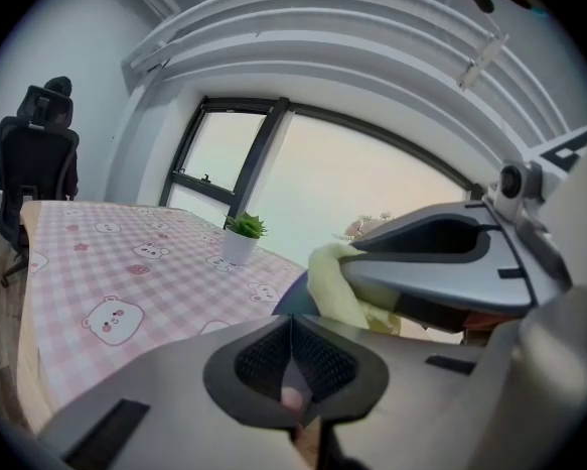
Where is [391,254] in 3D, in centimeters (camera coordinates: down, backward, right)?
(1.1, -7.9, 5.6)

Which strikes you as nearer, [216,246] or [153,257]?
[153,257]

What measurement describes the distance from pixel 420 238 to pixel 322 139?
1204 mm

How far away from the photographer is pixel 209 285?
295mm

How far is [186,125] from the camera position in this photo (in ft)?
3.890

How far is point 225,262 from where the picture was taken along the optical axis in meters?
0.426

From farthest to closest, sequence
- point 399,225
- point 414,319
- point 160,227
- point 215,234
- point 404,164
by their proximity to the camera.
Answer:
point 404,164 → point 215,234 → point 160,227 → point 399,225 → point 414,319

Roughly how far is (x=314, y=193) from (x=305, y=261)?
506mm

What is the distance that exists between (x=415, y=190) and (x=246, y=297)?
49.26 inches

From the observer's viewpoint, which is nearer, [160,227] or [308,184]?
[160,227]

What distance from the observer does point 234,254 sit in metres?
0.428

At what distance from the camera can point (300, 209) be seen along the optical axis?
110.1cm

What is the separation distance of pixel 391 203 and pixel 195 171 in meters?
1.738

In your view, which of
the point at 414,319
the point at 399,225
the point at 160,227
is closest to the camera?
the point at 414,319

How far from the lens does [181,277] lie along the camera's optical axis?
272 millimetres

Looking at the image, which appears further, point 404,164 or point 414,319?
point 404,164

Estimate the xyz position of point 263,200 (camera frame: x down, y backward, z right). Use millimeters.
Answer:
(-273, -1159, -235)

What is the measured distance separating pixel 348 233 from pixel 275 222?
0.738 meters

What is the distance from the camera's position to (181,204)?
132.3cm

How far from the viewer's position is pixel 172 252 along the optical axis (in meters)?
0.340

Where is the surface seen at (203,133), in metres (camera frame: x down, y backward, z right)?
(-1.041, -1.256, -0.904)

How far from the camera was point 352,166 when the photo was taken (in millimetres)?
1007

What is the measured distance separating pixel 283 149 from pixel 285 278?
1020 millimetres
